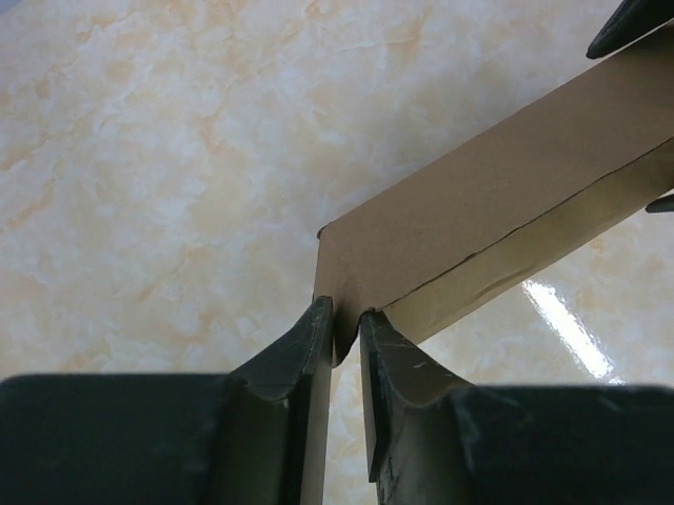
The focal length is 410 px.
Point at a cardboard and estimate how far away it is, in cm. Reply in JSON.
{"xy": [503, 205], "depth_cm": 14.5}
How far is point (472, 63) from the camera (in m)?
0.366
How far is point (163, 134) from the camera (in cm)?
36.9
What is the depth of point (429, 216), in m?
0.151
